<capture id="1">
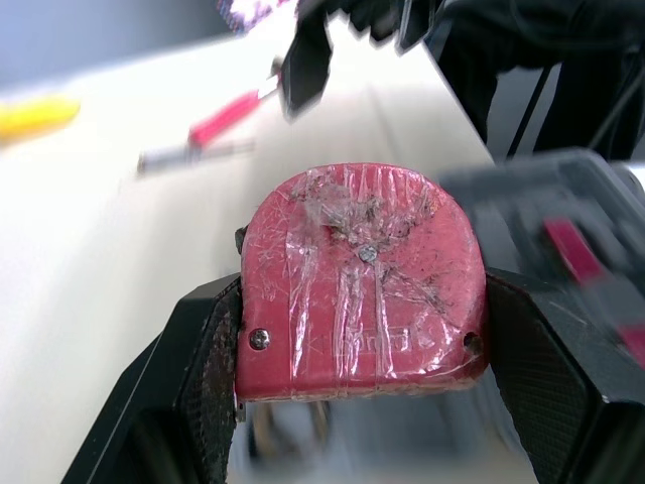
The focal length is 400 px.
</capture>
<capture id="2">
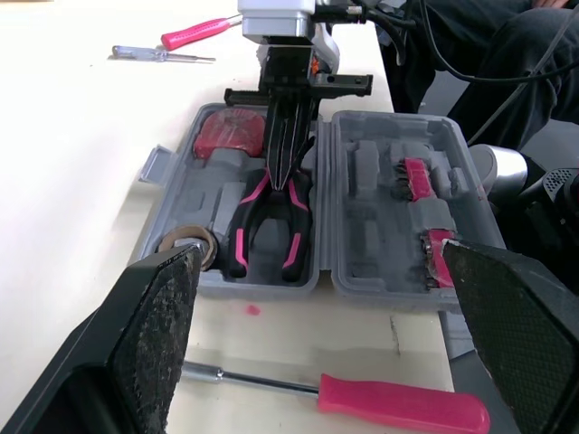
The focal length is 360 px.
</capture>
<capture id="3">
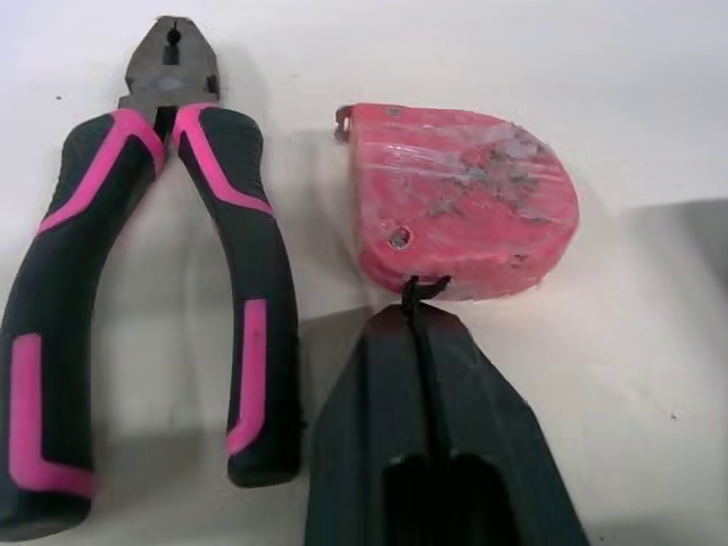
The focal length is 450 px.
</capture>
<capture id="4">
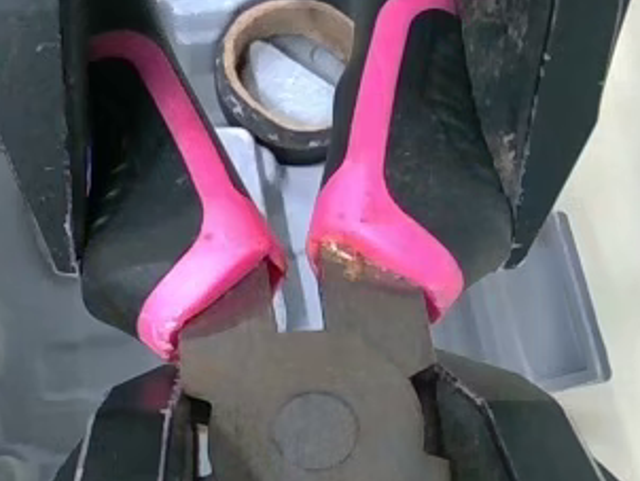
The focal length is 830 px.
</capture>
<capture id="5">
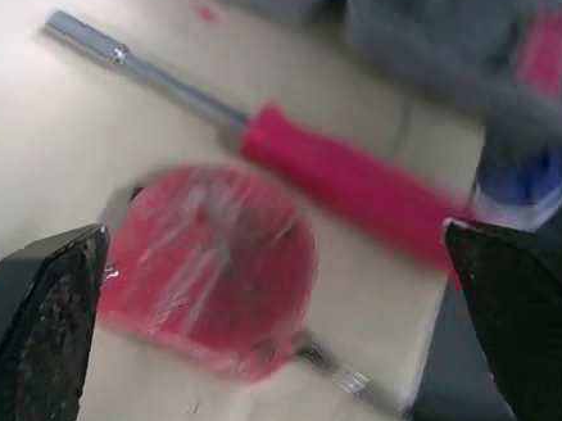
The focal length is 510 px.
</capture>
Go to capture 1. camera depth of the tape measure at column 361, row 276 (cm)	8.9
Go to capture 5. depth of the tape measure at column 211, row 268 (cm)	13.6
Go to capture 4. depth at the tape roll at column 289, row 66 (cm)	21.3
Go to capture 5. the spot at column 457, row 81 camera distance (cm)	18.7
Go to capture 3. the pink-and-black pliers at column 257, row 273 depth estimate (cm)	9.2
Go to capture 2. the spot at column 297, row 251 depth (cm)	23.2
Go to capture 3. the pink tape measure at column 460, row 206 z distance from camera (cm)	10.3
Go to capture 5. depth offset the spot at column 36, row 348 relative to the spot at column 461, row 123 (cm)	-13.1
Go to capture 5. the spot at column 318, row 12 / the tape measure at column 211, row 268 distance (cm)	12.4
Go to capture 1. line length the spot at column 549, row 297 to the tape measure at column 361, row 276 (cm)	3.7
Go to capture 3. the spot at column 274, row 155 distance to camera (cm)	13.1
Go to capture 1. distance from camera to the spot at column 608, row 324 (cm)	19.2
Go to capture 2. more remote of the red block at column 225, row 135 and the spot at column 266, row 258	red block at column 225, row 135
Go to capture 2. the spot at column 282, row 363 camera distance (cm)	20.5
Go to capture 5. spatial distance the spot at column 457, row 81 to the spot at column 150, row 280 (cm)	13.0
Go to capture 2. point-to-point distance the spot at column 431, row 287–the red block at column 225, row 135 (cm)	20.7
